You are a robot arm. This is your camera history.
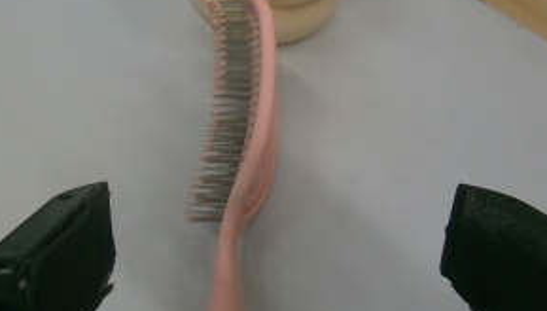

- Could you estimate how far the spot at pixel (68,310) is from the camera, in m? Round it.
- approx. 0.07 meters
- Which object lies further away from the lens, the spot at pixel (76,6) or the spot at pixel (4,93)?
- the spot at pixel (76,6)
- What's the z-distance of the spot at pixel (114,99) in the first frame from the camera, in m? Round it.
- approx. 0.24 meters
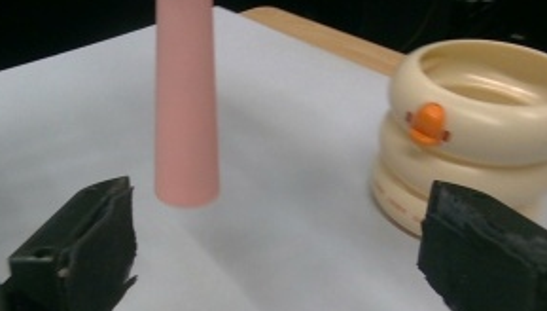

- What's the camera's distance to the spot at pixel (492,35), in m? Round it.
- approx. 1.90 meters
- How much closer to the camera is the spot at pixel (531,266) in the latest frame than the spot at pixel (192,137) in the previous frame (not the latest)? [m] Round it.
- 0.17 meters
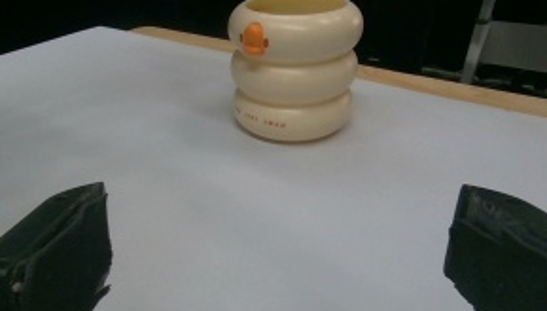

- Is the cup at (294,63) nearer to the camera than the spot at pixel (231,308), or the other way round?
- the spot at pixel (231,308)
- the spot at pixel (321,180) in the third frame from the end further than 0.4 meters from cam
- no
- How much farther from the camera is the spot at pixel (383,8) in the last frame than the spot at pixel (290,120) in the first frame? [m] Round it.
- 1.66 meters
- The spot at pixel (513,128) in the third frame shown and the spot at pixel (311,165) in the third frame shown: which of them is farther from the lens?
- the spot at pixel (513,128) in the third frame shown
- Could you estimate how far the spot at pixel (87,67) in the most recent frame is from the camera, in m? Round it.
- approx. 0.50 meters
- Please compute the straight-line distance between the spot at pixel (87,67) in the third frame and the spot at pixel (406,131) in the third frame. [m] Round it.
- approx. 0.38 meters
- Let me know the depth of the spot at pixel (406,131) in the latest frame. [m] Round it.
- approx. 0.36 meters
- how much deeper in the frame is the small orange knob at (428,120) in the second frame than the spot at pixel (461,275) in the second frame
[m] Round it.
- approx. 0.13 meters
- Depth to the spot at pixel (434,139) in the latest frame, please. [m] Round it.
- approx. 0.35 meters
